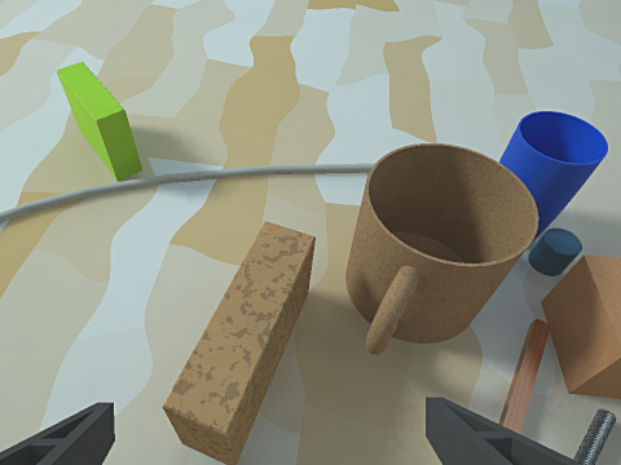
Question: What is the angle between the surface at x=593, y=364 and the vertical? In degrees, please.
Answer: 0°.

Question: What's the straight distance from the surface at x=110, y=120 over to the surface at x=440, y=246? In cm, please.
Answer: 22.8 cm.

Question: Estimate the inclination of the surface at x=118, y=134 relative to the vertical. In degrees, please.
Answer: 0°.

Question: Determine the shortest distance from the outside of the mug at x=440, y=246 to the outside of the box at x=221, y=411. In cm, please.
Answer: 2.3 cm.

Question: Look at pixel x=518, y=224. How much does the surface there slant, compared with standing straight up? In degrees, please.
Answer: 0°.

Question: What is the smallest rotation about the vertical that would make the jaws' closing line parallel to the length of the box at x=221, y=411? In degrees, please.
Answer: 67°.

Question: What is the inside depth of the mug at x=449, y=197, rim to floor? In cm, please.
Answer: 7.4 cm.

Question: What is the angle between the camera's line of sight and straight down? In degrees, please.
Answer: 39°.

